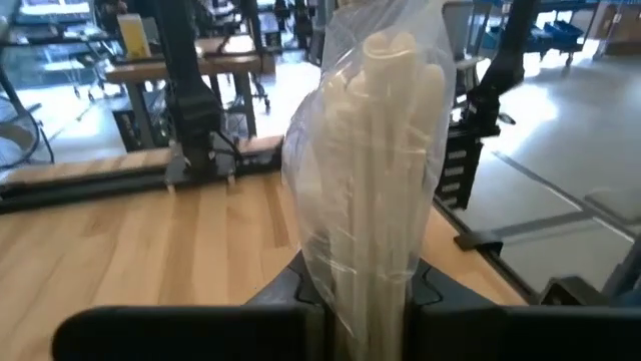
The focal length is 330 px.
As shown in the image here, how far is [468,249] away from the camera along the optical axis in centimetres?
42.7

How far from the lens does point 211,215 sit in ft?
1.714

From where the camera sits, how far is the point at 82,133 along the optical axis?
3.060 metres

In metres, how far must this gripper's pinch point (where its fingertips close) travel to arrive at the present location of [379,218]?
0.047

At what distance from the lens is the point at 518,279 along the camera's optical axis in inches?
15.06

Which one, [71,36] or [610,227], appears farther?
[71,36]

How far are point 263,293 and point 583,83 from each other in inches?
199.60

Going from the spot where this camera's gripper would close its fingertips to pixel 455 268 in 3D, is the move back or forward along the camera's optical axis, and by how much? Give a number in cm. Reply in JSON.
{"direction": "forward", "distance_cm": 29.3}

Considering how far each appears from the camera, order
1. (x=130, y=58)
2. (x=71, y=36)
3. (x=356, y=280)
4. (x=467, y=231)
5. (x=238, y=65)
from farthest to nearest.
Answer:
(x=71, y=36) → (x=130, y=58) → (x=238, y=65) → (x=467, y=231) → (x=356, y=280)

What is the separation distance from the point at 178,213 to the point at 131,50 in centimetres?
172.5

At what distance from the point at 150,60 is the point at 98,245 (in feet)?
5.269

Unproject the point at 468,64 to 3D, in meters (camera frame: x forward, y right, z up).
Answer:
(2.176, 0.982, 0.801)

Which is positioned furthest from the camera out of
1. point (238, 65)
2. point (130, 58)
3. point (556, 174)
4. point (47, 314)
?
point (556, 174)

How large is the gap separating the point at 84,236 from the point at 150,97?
161.2cm

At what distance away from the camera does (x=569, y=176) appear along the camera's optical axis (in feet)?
6.921

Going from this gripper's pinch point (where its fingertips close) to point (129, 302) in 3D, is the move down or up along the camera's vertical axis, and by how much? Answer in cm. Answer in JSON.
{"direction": "down", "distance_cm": 12.0}

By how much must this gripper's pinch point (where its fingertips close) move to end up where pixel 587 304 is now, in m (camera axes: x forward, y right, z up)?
(0.178, 0.227, -0.089)

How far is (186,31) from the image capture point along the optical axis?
0.489m

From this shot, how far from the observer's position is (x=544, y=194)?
196.4 centimetres

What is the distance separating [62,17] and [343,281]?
185.26 inches

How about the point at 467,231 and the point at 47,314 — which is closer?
the point at 47,314

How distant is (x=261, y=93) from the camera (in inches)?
135.98

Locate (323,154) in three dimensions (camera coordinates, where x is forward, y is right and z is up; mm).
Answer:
(67, 0, 6)

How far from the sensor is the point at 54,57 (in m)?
3.611

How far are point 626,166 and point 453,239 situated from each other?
2.579 meters

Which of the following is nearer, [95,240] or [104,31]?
[95,240]

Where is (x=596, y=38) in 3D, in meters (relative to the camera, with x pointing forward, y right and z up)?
(4.216, 3.593, 1.900)
